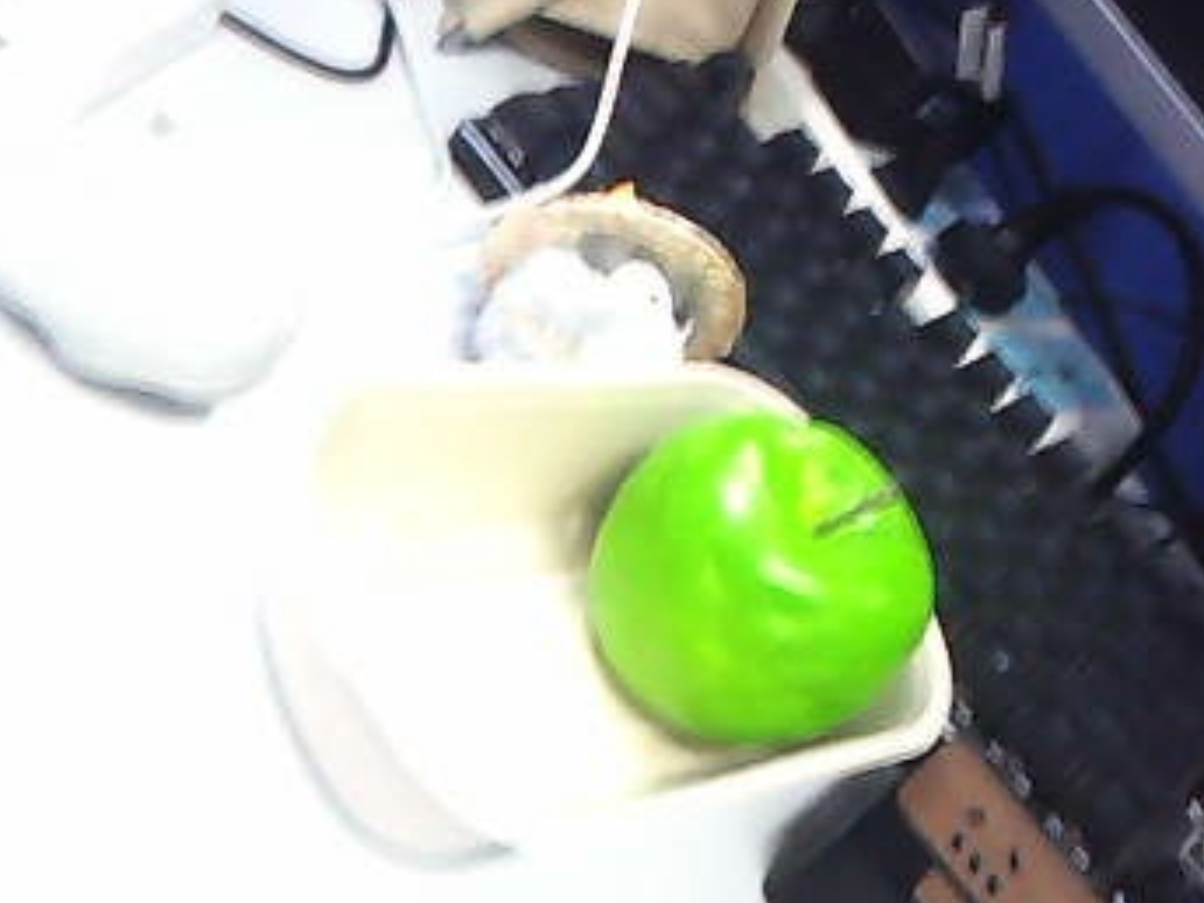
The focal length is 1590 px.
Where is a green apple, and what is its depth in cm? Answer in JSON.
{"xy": [761, 582], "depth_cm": 36.4}
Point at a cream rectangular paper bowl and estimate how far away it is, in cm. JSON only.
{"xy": [467, 726], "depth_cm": 36.7}
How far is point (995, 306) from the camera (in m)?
0.584
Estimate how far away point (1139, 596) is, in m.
0.494
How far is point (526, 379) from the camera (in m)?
0.378
